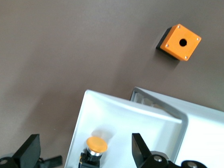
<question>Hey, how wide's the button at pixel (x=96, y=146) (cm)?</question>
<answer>3.8 cm</answer>
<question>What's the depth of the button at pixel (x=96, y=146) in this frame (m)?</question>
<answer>0.262 m</answer>
